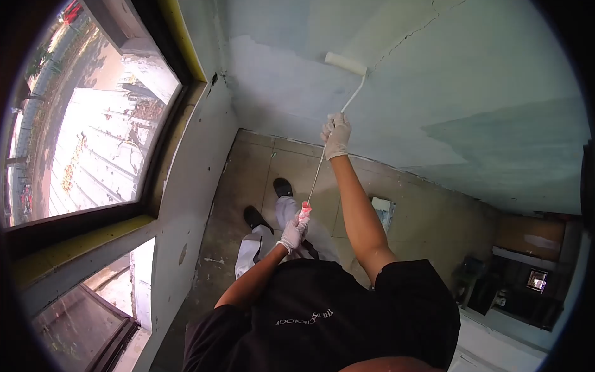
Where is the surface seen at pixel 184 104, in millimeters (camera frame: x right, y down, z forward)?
(-394, -285, 550)

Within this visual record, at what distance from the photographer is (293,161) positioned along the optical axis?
1.503 metres

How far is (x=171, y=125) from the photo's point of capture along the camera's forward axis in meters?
0.531

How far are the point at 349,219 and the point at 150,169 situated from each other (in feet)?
2.020

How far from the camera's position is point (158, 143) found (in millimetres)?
499

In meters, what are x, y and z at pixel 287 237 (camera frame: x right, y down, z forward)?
(-0.030, 0.154, 0.567)

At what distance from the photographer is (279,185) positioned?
1.451m

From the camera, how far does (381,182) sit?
1659 millimetres

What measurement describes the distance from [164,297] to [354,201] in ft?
3.246

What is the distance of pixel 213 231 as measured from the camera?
1.360 meters

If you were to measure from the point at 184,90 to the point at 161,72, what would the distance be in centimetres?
35.7

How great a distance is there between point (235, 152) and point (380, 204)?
1300mm

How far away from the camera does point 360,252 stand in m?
0.425

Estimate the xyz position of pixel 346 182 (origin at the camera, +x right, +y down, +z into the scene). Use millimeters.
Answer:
(121, -9, 472)

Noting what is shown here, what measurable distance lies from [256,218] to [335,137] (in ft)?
3.415

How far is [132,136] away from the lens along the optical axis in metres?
1.377

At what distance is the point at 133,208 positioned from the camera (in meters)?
0.475

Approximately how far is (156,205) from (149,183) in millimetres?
80
